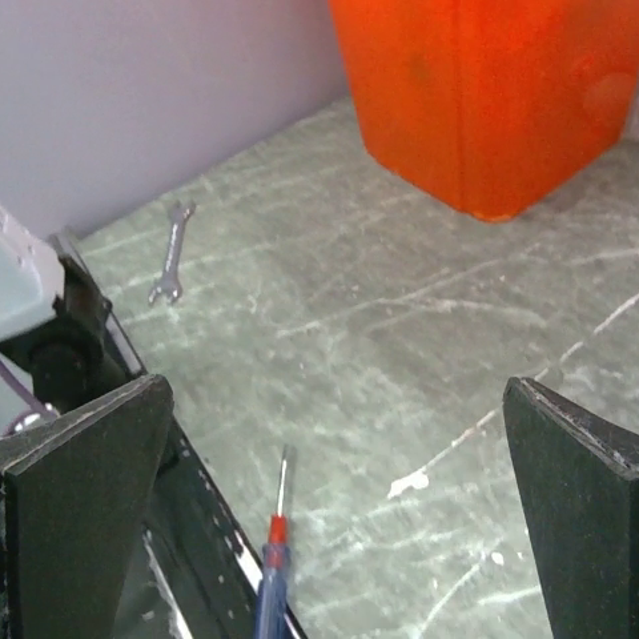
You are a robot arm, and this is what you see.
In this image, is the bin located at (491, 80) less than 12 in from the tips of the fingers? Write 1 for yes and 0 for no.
0
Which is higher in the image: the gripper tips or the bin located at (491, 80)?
the bin located at (491, 80)
